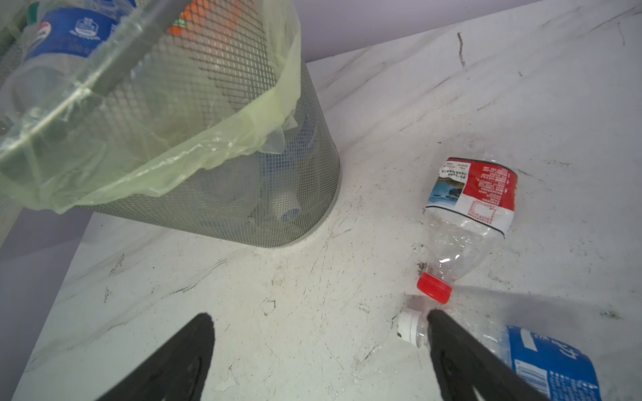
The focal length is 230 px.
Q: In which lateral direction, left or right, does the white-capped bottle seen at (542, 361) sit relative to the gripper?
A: Right, no doubt.
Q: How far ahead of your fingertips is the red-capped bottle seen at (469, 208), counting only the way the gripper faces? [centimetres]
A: The red-capped bottle seen at (469, 208): 14.7 centimetres.
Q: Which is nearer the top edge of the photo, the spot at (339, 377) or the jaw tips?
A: The jaw tips are nearer the top of the photo than the spot at (339, 377).
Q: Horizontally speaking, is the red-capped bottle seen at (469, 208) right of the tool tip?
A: yes
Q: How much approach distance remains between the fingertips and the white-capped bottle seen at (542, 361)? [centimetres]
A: Looks like 4.0 centimetres.
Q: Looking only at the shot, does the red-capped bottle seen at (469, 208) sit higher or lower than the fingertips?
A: In the shot, the red-capped bottle seen at (469, 208) appears higher than the fingertips.
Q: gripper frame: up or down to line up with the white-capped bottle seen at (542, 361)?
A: The gripper should go down.
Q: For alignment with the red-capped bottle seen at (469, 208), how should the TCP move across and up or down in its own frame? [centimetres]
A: Go 16.0 centimetres right and 3.0 centimetres down.
